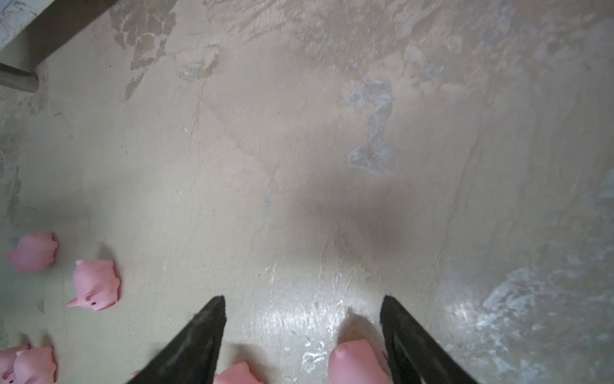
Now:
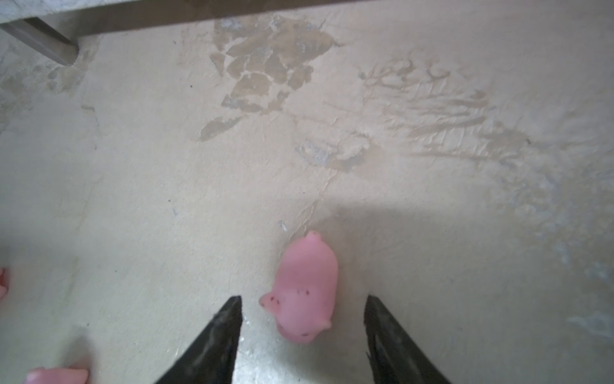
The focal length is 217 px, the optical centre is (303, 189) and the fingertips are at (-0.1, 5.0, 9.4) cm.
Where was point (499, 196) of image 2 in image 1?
[295, 44]
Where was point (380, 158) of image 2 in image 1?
[226, 56]
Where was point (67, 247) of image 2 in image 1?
[79, 203]
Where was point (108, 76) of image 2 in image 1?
[61, 86]
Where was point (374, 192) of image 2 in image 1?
[228, 80]
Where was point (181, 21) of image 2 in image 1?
[89, 21]
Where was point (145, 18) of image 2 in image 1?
[67, 31]
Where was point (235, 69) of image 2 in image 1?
[131, 40]
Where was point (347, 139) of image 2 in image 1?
[205, 53]
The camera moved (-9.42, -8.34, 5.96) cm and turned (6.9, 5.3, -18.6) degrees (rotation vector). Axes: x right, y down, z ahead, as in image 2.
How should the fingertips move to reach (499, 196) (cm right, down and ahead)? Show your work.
In image 1: (295, 44)
Lens distortion: small
Corrected for the turn = (295, 44) rotated by (-6.9, -5.3, 18.6) degrees = (316, 80)
Parallax in x = 316 - 499 = -183 px
Pixels from centre = 316 - 303 = 13 px
Depth = (focal length · move right - pixels from centre · move ahead) / parallax = (217 · (-9.42) - 13 · 5.96) / (-183) = (-2044.14 - 77.48) / (-183) = -2121.62 / (-183) = 11.6 cm
Right of the camera = (x - centre x) · depth / focal length = (499 - 303) · 11.6 / 217 = 10.5 cm
Down from the camera = (y - centre y) · depth / focal length = (196 - 189) · 11.6 / 217 = 0.4 cm
Offset = (right, down, depth) - fingertips = (10.5, 0.4, 11.6) - (-0.1, 5.0, 9.4) = (10.6, -4.6, 2.2) cm
Between the fingers? no
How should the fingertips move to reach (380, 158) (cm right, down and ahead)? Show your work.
In image 1: (226, 56)
Lens distortion: small
Corrected for the turn = (226, 56) rotated by (-6.9, -5.3, 18.6) degrees = (250, 67)
Parallax in x = 250 - 380 = -130 px
Pixels from centre = 250 - 303 = -53 px
Depth = (focal length · move right - pixels from centre · move ahead) / parallax = (217 · (-9.42) - (-53) · 5.96) / (-130) = (-2044.14 - (-315.88)) / (-130) = -1728.26 / (-130) = 13.3 cm
Right of the camera ≈ 4.7 cm
Down from the camera ≈ -1.7 cm
Offset = (right, down, depth) - fingertips = (4.7, -1.7, 13.3) - (-0.1, 5.0, 9.4) = (4.8, -6.7, 3.9) cm
Between the fingers? no
